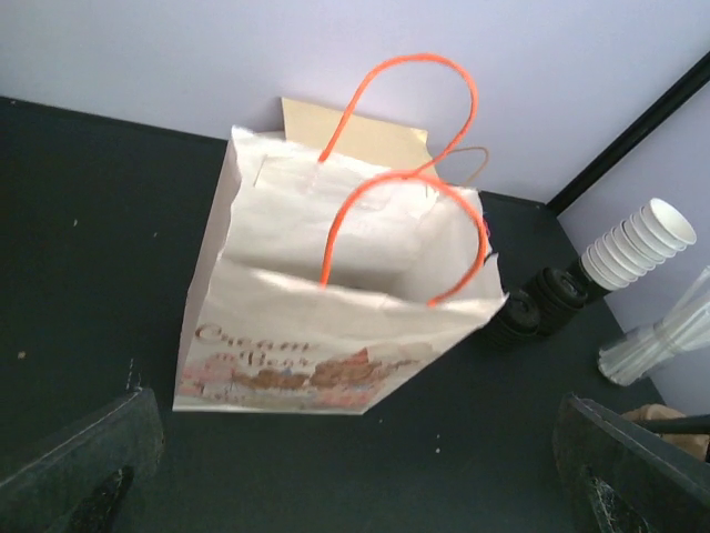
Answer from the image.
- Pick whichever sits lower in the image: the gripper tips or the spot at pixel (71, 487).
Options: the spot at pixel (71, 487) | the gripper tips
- the spot at pixel (71, 487)
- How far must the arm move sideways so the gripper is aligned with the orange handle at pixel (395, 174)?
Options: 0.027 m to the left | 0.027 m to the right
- 0.027 m to the right
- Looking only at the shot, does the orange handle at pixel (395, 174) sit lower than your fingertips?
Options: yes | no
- no
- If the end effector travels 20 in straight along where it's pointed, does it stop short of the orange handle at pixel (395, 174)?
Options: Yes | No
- No
